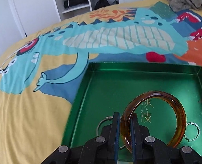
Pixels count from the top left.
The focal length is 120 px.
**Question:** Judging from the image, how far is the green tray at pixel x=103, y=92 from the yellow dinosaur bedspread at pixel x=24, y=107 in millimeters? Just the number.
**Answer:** 245

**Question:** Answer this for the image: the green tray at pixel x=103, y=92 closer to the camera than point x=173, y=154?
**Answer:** nope

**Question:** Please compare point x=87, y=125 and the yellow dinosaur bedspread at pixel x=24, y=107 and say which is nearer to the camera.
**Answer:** point x=87, y=125

